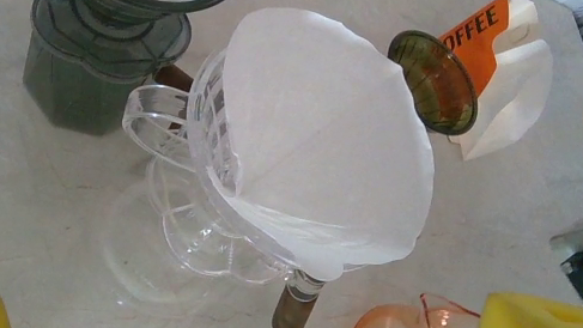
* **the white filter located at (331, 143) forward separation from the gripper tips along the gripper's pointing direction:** 11.0 centimetres
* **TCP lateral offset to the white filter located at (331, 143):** right by 3.8 centimetres
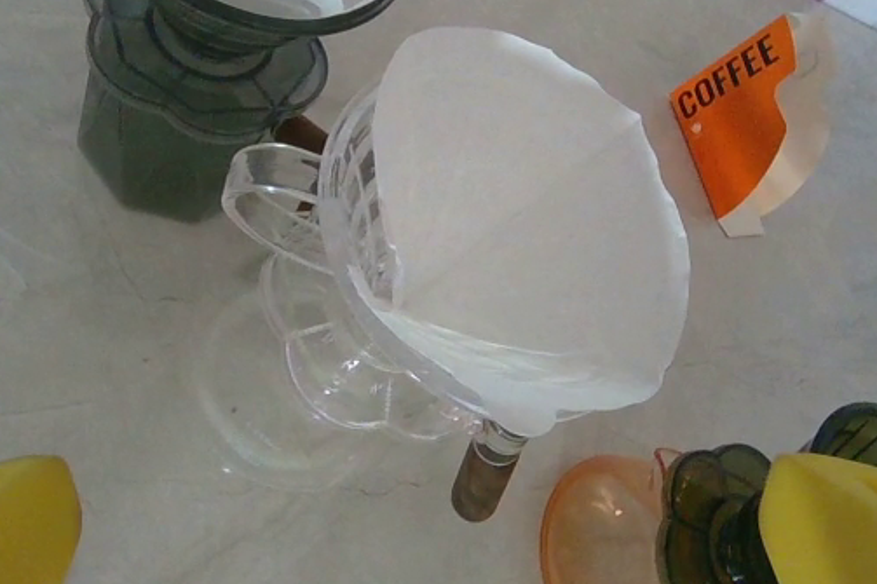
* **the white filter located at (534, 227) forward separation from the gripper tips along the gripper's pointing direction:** 10.6 centimetres
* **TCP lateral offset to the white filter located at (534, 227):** right by 3.3 centimetres
